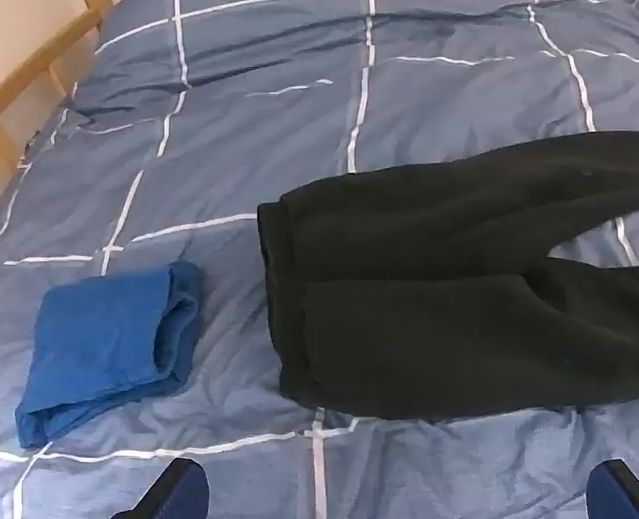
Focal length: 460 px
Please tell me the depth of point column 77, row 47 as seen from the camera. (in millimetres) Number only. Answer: 1099
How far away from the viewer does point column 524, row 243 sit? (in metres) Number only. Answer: 0.406
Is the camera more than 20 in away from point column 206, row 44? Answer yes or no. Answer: Yes.
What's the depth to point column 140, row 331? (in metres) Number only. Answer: 0.399
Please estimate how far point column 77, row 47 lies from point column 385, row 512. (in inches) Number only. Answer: 53.6
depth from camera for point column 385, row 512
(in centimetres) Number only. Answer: 30.2
